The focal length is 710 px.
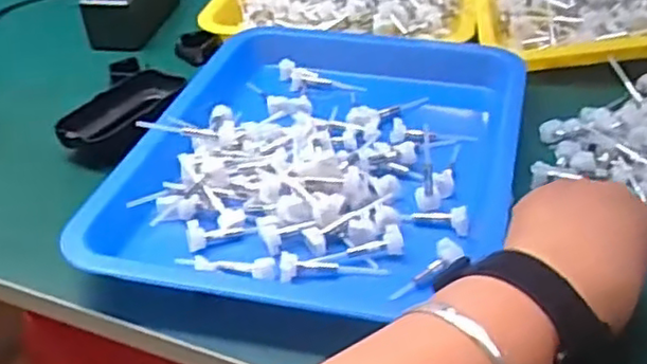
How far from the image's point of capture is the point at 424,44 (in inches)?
24.56

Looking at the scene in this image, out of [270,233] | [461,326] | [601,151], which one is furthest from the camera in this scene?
[601,151]

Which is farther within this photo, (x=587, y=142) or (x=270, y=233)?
(x=587, y=142)

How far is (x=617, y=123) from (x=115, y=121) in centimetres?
38.3

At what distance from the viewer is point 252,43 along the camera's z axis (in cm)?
63.3

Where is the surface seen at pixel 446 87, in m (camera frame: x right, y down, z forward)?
(0.107, -0.082, 0.619)

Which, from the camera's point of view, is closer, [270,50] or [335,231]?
[335,231]

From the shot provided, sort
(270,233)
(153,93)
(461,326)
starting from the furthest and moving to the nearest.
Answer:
(153,93), (270,233), (461,326)

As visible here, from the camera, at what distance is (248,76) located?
62.5 centimetres

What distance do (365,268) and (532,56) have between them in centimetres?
30.0

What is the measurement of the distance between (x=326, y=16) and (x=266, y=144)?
0.20 meters

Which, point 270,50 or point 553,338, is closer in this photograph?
point 553,338

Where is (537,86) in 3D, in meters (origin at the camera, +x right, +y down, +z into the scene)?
(0.188, -0.084, 0.620)

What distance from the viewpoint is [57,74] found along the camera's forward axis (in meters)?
0.69

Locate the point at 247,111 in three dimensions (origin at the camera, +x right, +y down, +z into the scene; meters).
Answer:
(-0.062, -0.057, 0.590)

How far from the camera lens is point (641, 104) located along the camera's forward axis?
0.52m

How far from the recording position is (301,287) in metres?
0.42

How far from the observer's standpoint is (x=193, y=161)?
49.4 centimetres

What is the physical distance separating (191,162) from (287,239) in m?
0.09

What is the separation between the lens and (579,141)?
0.51 meters

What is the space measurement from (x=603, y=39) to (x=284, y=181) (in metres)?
0.31

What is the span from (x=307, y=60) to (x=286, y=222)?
9.18 inches

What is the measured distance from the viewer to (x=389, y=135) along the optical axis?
0.55 m
